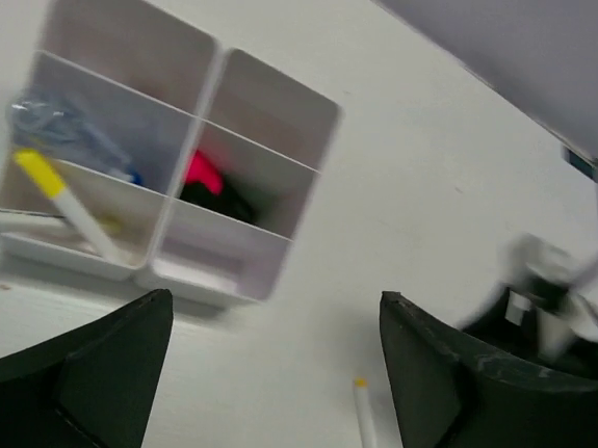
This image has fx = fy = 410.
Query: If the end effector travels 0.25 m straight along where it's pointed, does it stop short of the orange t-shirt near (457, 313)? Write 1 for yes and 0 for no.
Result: This image doesn't seem to have an orange t-shirt in it.
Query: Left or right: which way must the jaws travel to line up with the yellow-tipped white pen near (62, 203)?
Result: Left
